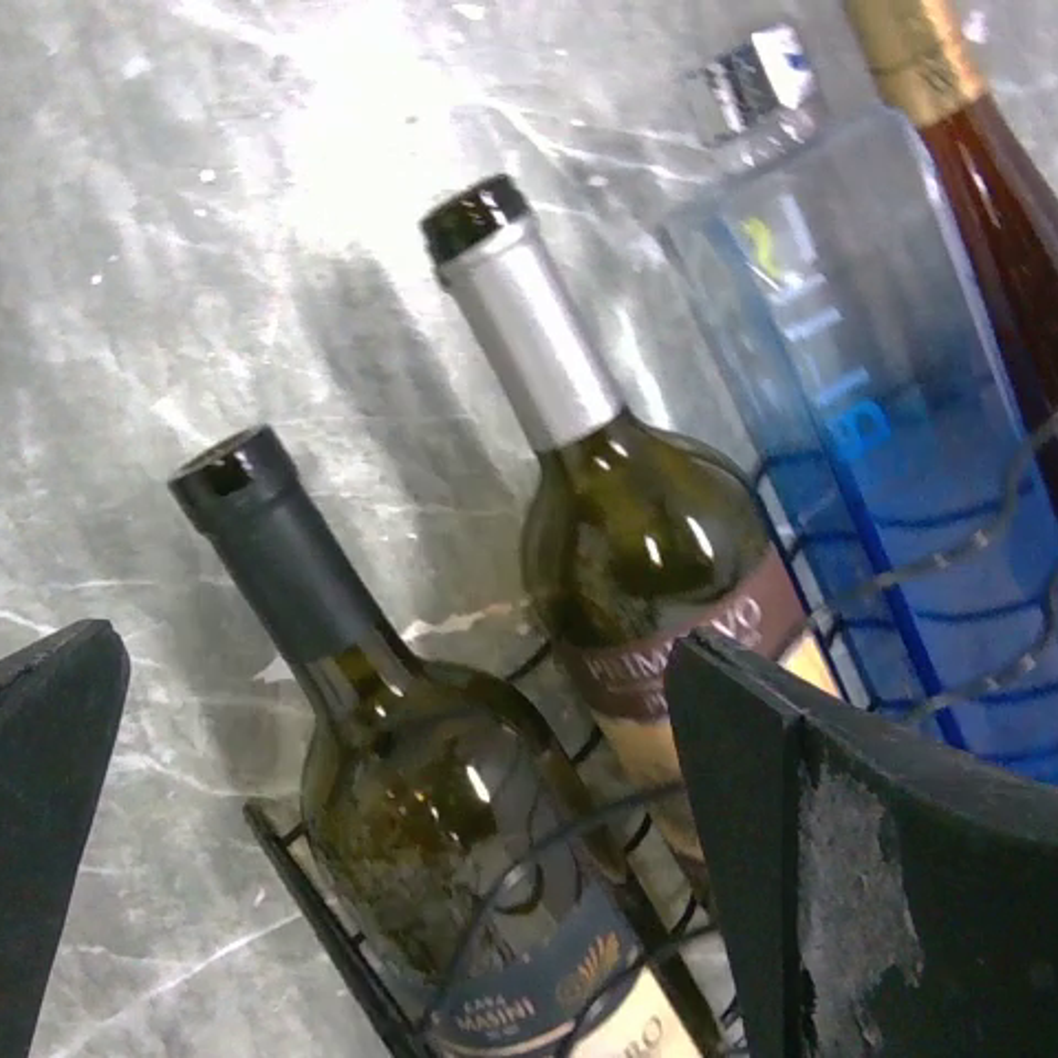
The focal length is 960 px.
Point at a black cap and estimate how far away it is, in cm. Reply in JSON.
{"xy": [488, 208], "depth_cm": 23.9}
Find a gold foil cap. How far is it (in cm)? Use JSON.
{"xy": [931, 78], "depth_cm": 31.0}
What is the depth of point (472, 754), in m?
0.240
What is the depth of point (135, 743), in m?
0.284
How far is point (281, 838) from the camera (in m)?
0.296
